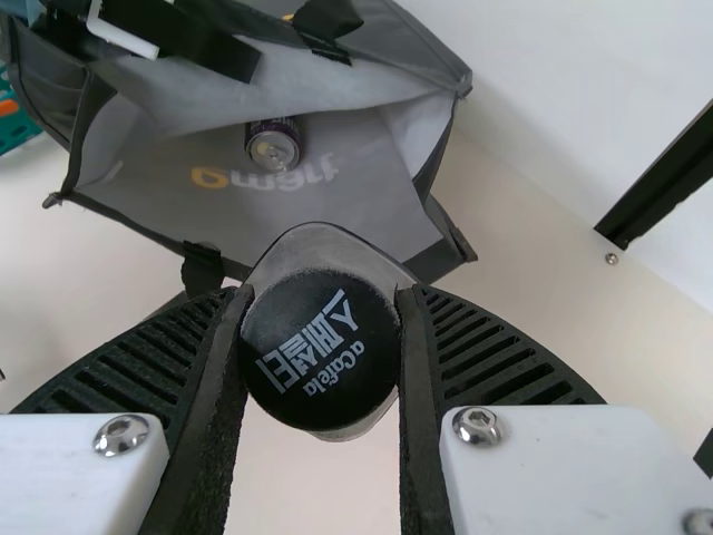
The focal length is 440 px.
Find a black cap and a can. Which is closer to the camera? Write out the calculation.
Black cap: at (320, 344), depth: about 9.8 cm
Can: at (271, 138), depth: about 44.1 cm
Compare the depths: 9.8 < 44.1
Closer to the camera: black cap
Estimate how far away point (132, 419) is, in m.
0.064
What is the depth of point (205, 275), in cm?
27.4
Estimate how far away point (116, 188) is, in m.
0.288
